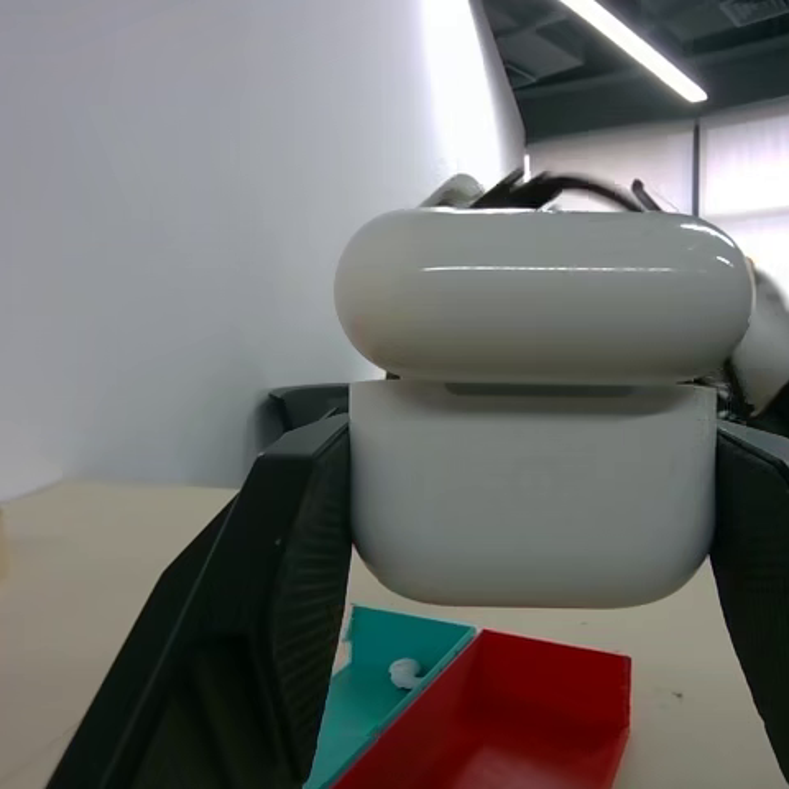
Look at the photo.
From this photo, how wide is the lid?
2.1 cm.
Measure the lid for me, longest side.
5.1 cm.
How far is the lid from me, looking through this camera?
7.5 cm.
